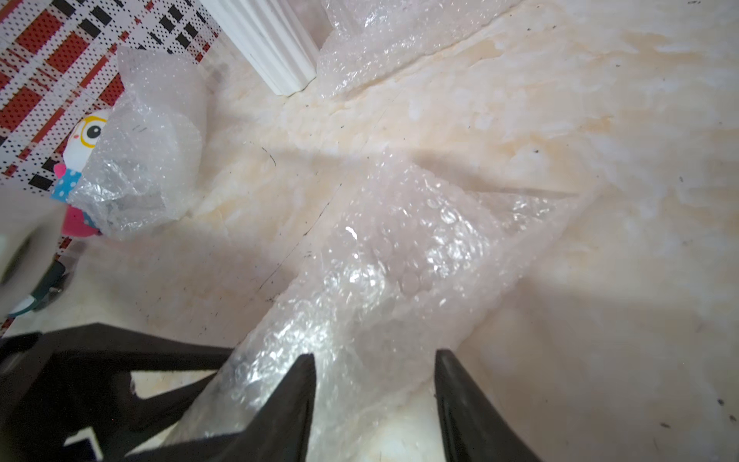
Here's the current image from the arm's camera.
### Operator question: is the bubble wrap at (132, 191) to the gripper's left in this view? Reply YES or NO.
YES

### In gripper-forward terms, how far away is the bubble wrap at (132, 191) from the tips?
0.21 meters

